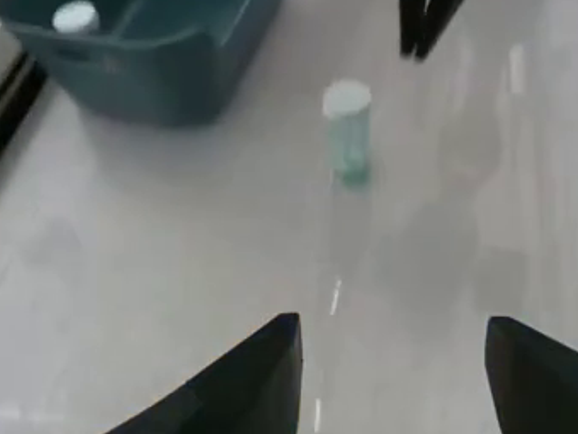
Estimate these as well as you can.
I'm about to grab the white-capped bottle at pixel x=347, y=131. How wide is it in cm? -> approx. 2.4 cm
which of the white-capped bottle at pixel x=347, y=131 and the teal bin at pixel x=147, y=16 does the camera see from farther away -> the teal bin
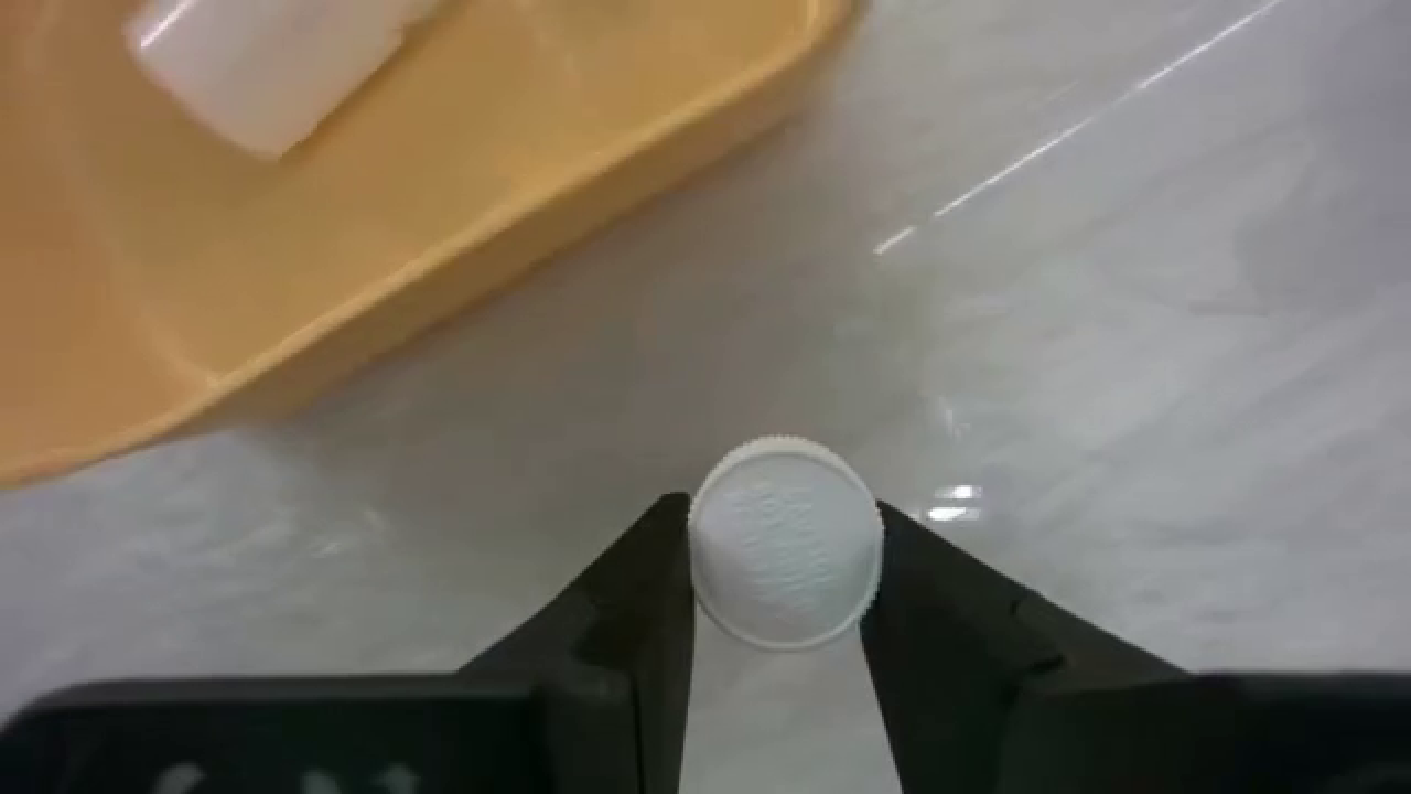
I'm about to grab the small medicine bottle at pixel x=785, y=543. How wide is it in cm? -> approx. 2.4 cm
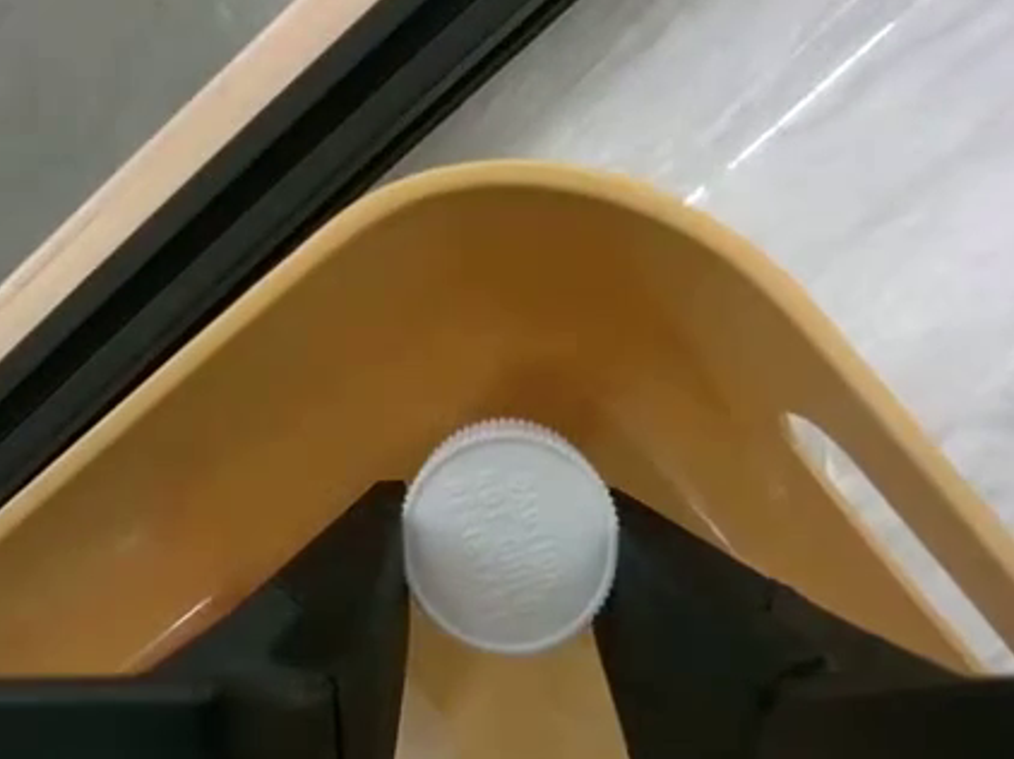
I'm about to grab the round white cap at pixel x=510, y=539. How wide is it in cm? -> approx. 2.5 cm
